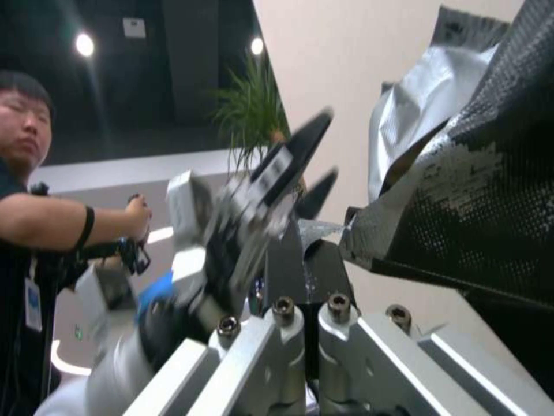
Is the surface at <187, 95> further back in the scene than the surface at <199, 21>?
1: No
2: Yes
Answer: 2
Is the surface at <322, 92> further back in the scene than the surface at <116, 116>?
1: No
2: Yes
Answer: 1
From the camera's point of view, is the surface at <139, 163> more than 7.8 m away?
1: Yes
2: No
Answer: 2
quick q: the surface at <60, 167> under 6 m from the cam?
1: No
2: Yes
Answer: 2
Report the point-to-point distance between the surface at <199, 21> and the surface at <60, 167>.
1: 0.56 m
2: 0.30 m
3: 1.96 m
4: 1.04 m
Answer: 3
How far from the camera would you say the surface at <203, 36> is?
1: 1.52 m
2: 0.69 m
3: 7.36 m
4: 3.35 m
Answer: 4
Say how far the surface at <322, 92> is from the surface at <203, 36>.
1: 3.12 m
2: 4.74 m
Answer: 1
